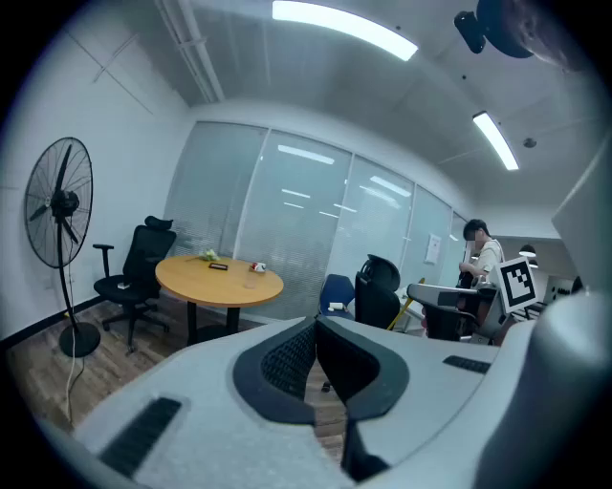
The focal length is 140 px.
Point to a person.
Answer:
(482,258)

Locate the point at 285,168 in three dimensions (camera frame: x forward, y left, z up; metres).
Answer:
(1.561, 0.289, 0.900)

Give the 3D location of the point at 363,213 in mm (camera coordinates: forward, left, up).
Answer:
(1745, -681, 403)

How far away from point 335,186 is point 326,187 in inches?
4.34

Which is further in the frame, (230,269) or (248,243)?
(248,243)

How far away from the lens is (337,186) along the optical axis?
166.9 centimetres

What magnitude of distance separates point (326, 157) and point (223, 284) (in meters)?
1.739

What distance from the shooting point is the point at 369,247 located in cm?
179.3

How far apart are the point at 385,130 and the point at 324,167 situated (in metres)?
1.244

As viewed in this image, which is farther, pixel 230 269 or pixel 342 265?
pixel 342 265

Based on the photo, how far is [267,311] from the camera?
1.664 m

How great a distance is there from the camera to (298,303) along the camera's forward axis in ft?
5.620

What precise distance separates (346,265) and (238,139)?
6.792 ft

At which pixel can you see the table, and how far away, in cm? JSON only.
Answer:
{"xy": [220, 279], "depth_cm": 90.1}

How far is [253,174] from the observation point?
150.4cm

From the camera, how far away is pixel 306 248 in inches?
65.91

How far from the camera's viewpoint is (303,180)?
5.265ft

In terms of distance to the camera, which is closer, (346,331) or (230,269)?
(346,331)

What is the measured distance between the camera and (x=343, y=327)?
0.088 metres
